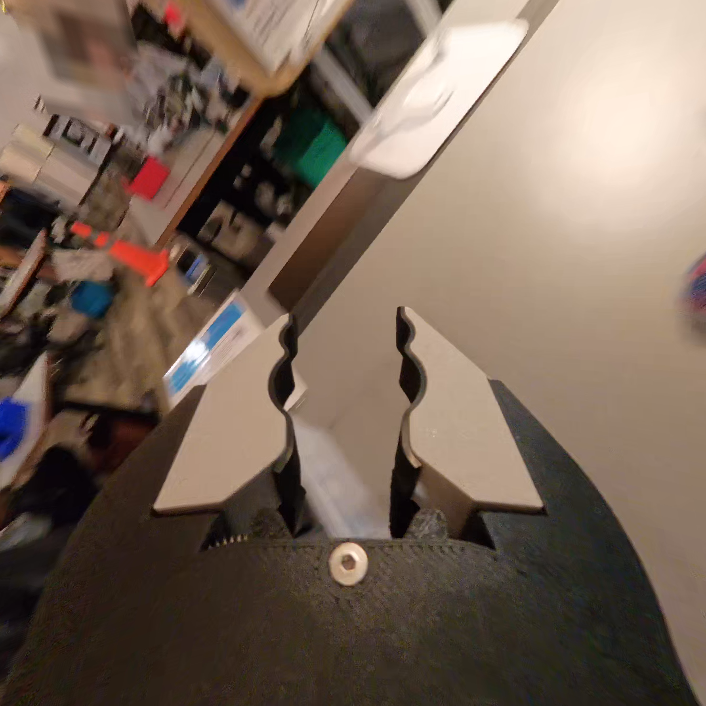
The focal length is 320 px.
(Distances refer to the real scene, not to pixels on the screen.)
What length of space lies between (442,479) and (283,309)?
1.464ft

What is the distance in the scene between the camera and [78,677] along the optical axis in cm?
4.0

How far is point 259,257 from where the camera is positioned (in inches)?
85.88

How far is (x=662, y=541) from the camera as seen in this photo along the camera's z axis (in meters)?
0.209

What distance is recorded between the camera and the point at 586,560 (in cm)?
5.6

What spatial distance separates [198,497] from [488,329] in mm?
298

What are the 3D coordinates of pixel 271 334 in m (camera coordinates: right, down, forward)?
(-0.030, -0.007, 0.116)

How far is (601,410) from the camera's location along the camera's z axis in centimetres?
24.5

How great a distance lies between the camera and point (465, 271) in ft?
1.120

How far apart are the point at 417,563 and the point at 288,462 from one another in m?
0.034

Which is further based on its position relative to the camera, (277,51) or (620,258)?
(277,51)

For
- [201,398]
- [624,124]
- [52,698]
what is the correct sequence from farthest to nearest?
[624,124] → [201,398] → [52,698]

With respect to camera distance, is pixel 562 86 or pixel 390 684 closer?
pixel 390 684

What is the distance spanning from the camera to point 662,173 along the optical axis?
0.272 meters

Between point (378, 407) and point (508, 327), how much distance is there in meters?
0.151

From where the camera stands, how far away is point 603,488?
231mm

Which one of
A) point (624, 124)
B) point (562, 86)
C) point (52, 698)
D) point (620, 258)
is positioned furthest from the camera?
point (562, 86)

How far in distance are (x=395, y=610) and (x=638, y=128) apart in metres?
0.427

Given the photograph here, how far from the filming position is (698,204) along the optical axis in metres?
0.252

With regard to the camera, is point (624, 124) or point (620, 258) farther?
point (624, 124)

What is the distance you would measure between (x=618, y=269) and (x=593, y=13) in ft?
1.077

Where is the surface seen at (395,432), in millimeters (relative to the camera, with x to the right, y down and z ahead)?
(41, 81, 328)

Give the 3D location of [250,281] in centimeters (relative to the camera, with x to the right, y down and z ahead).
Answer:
(-18.3, -12.7, 55.9)
